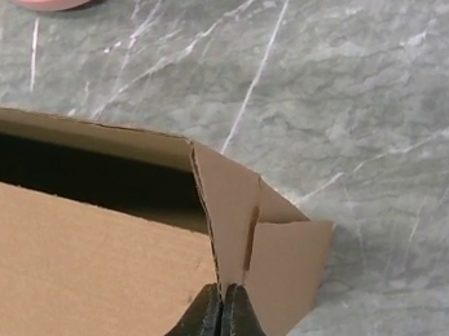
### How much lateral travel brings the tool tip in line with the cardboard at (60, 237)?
6.0 cm left

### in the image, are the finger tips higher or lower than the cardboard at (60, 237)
lower

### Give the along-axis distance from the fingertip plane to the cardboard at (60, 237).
around 3.4 cm

